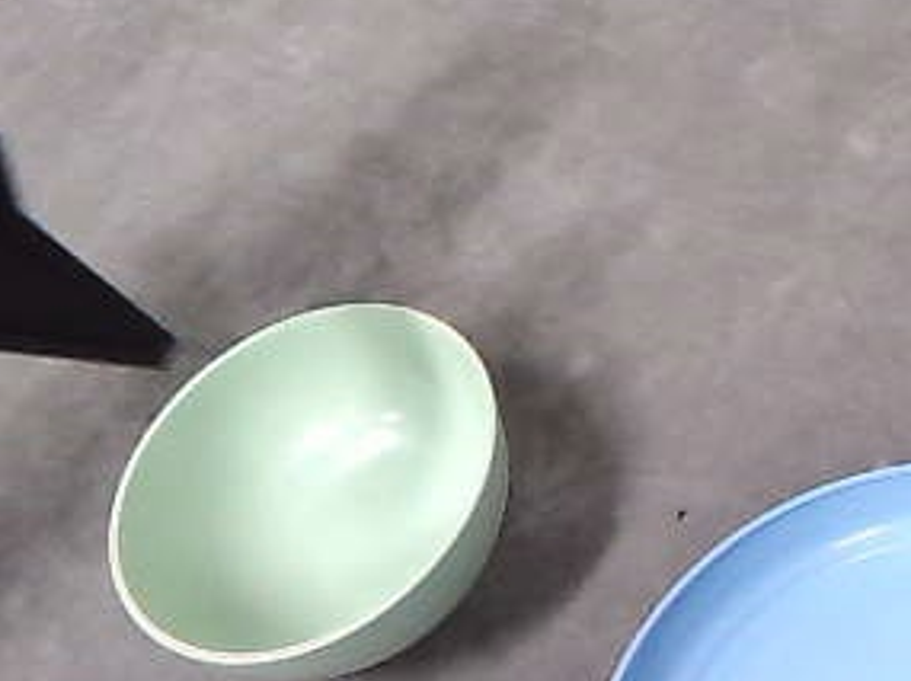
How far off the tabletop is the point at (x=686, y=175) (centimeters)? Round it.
0
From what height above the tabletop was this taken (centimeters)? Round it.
39
